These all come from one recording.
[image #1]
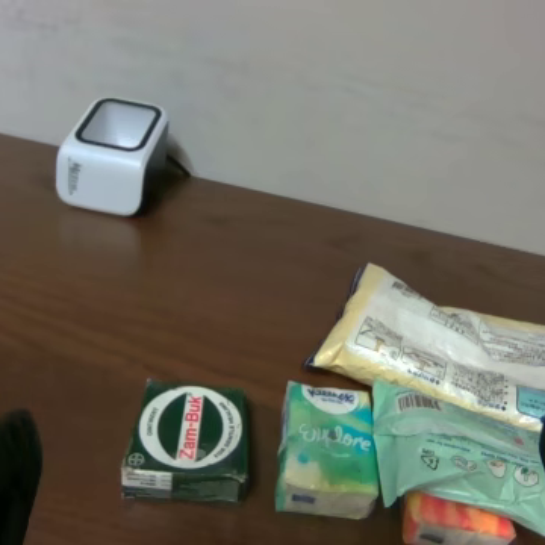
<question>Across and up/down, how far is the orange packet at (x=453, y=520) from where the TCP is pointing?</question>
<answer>right: 8.3 centimetres; down: 13.7 centimetres</answer>
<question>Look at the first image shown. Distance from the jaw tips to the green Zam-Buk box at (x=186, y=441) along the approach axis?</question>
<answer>12.3 centimetres</answer>
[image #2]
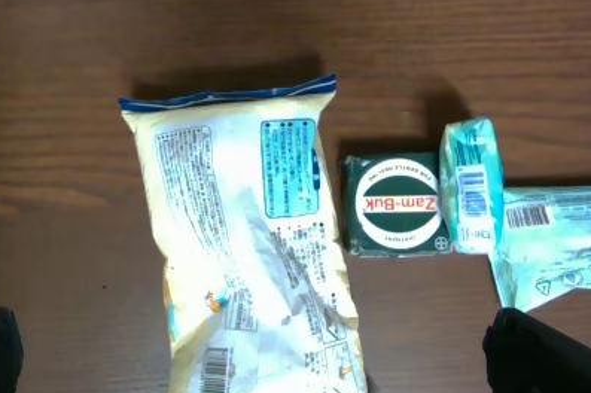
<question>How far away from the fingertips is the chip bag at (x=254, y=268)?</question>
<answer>18.5 centimetres</answer>
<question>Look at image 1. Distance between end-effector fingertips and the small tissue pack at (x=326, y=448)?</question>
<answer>17.9 centimetres</answer>
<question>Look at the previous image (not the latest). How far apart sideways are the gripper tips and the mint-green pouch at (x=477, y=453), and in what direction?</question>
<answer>right: 9.8 centimetres</answer>
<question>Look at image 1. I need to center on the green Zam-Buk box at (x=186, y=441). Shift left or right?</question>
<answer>left</answer>
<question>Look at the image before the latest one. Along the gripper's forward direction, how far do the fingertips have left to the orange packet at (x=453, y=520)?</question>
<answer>9.4 centimetres</answer>
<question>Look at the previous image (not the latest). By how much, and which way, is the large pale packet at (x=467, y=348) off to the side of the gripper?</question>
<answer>right: 13.1 centimetres</answer>
